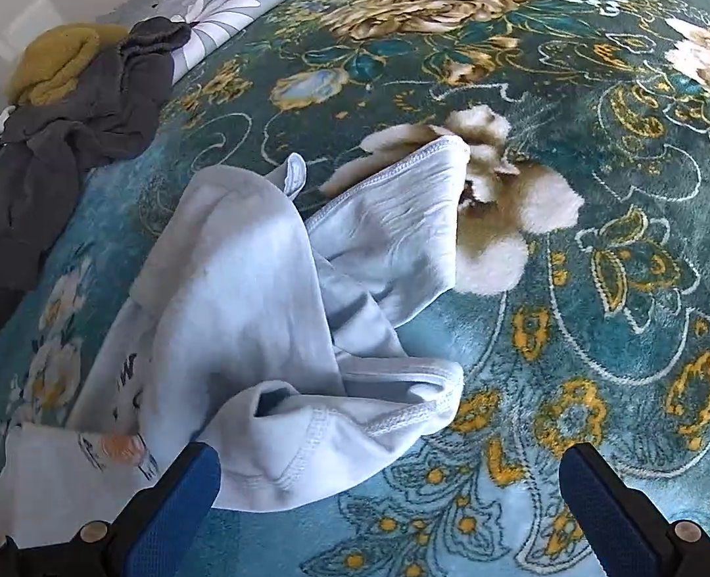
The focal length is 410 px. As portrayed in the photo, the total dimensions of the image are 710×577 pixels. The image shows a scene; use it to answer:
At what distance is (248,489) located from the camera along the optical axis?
161 mm

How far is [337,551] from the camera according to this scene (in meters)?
0.166

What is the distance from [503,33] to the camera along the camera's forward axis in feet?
1.070

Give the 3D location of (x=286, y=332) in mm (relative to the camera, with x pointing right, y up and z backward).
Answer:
(-32, -20, -189)

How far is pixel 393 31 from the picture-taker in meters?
0.373

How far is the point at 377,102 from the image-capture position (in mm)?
312

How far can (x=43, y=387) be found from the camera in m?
0.292

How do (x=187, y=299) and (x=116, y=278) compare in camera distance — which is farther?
(x=116, y=278)

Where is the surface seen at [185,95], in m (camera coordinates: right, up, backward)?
(-0.218, 0.249, -0.442)

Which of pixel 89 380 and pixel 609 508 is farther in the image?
pixel 89 380

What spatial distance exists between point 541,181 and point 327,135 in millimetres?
168

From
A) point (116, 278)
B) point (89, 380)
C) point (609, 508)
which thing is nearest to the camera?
point (609, 508)

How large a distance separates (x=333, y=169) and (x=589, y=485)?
257mm

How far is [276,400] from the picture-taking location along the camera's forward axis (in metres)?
0.169

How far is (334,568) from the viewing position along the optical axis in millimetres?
162

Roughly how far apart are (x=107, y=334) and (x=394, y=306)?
0.780 feet

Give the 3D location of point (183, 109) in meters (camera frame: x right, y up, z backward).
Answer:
(-0.208, 0.219, -0.424)

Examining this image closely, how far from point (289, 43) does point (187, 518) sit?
0.495 m

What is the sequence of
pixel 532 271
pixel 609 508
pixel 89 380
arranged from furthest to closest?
pixel 89 380, pixel 532 271, pixel 609 508

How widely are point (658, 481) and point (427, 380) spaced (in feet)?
0.425

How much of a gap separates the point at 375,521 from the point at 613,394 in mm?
134

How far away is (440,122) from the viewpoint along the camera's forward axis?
281 millimetres

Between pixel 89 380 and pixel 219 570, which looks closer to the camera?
pixel 219 570
